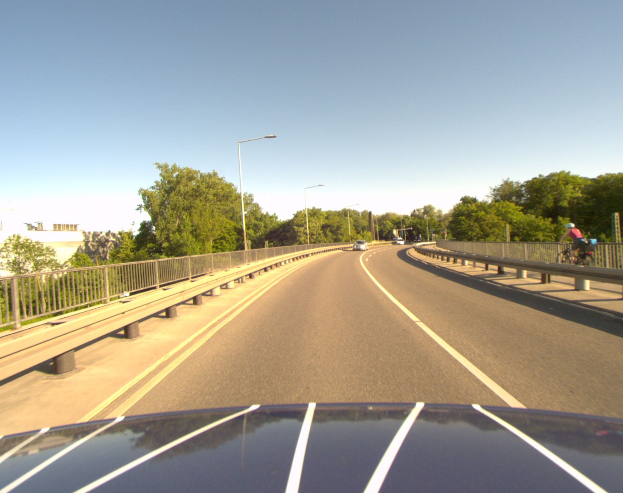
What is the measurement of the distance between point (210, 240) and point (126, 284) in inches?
2379

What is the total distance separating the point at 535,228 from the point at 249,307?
79.4 m

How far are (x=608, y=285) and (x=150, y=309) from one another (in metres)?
9.09

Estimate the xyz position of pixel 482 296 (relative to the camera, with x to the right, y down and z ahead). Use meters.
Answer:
(4.92, 1.43, 9.24)

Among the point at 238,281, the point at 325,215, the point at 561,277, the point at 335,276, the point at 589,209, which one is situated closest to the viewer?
the point at 561,277

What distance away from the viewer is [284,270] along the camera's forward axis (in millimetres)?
16997

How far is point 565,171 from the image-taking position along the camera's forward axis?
78.4 meters

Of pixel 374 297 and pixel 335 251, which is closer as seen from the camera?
pixel 374 297

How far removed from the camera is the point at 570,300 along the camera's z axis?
7.80 m

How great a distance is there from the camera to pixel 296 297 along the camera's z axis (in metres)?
9.54

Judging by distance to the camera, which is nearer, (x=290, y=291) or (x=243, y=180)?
(x=290, y=291)

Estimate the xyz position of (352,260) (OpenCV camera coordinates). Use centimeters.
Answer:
(327, 108, 2573)

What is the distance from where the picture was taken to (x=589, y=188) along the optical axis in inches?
3114

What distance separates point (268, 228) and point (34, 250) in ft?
140

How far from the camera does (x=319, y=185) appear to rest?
41.9 metres

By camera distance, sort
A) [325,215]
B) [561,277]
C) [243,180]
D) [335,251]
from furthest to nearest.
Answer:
[325,215], [335,251], [243,180], [561,277]

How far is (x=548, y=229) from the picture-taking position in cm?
6700

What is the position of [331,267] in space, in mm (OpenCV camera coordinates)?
(1159, 1264, 19152)

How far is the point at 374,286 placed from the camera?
37.1 ft

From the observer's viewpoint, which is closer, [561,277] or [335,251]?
[561,277]

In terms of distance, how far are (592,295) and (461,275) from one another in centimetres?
579

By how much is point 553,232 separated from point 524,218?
6963 mm

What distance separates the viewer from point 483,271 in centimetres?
1406
